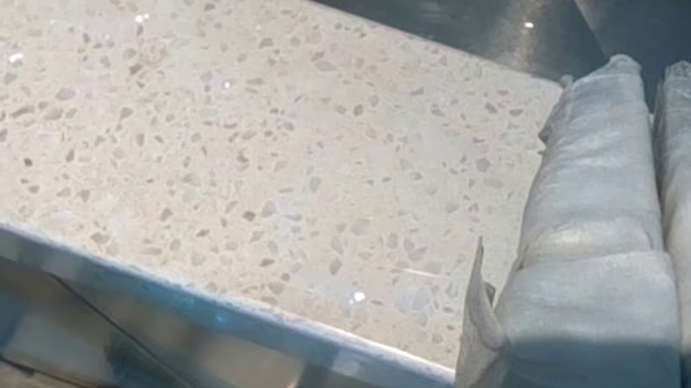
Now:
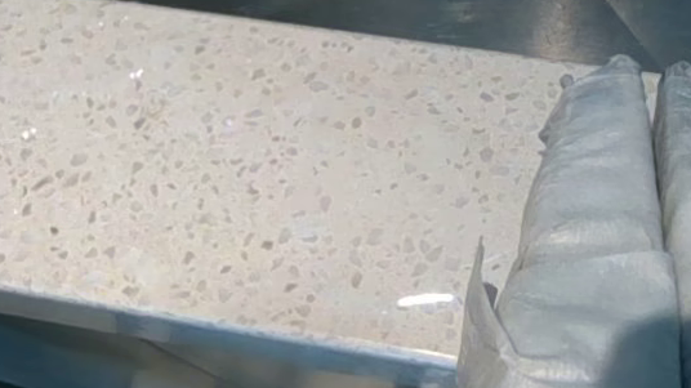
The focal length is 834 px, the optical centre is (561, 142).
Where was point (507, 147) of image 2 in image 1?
[504, 161]
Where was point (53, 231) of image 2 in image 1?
[26, 162]
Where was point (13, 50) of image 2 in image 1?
out of view
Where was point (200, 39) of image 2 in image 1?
out of view
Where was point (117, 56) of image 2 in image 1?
out of view
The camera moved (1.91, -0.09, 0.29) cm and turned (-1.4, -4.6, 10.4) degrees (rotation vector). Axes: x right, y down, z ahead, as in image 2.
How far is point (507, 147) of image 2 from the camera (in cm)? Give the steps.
Same point in image 1: (504, 161)
Lens distortion: small
Corrected for the turn = (504, 161) rotated by (1.4, 4.6, -10.4) degrees = (573, 145)
Parallax in x = 573 - 507 = 66 px
Pixels from centre = 573 - 561 = 12 px
Depth = (focal length * move right - pixels from centre * move ahead) / parallax = (834 * 1.91 - 12 * 0.29) / 66 = (1592.94 - 3.48) / 66 = 1589.46 / 66 = 24.1 cm
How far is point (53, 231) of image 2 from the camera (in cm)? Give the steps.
Same point in image 1: (26, 162)
Lens distortion: small
Corrected for the turn = (26, 162) rotated by (1.4, 4.6, -10.4) degrees = (126, 227)
Parallax in x = 126 - 53 = 73 px
Pixels from centre = 126 - 561 = -435 px
Depth = (focal length * move right - pixels from centre * move ahead) / parallax = (834 * 1.91 - (-435) * 0.29) / 73 = (1592.94 - (-126.15)) / 73 = 1719.09 / 73 = 23.5 cm
